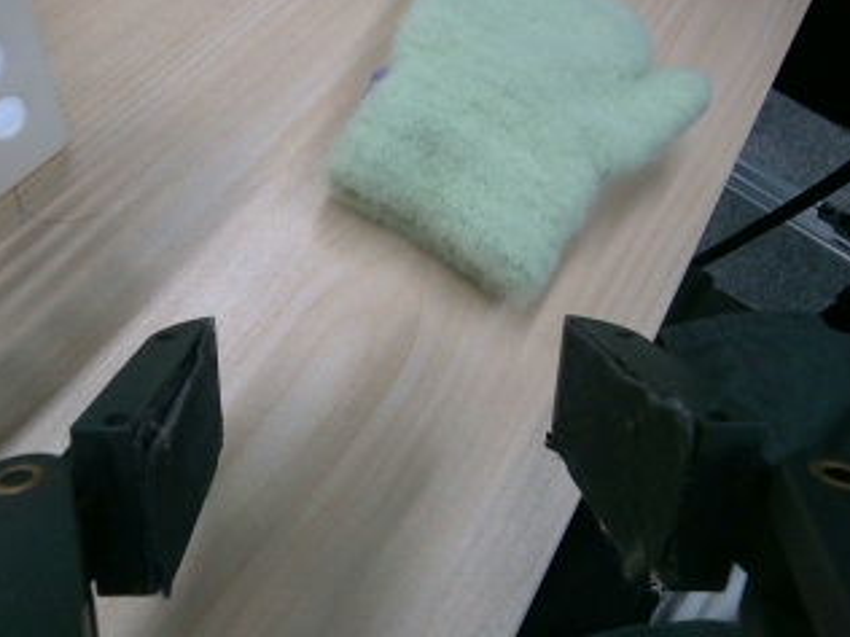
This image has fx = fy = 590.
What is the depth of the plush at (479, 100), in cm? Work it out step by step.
Real span ≈ 6.3 cm
Edges: (394, 49), (608, 179)
Span in pixels = √((608 - 394)² + (179 - 49)²) = 250 px
Distance from the camera = focal length × real span / span in pixels = 590 × 6.3 / 250 = 14.9 cm
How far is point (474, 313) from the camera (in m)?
0.145
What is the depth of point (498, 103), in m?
0.144
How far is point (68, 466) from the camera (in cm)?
6.6
